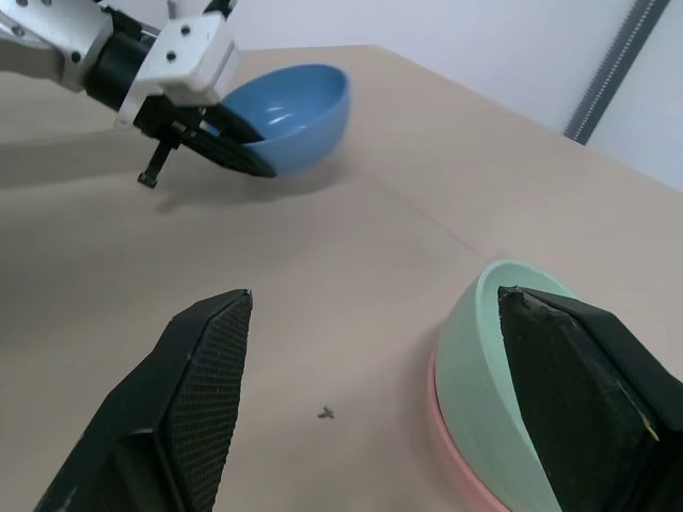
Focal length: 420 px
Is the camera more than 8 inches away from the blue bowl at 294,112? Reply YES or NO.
YES
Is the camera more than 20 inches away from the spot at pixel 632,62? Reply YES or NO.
YES
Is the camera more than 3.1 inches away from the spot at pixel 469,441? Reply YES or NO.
YES
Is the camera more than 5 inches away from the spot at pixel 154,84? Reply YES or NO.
YES
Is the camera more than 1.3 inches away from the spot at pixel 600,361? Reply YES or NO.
YES
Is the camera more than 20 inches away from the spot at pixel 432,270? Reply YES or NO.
NO
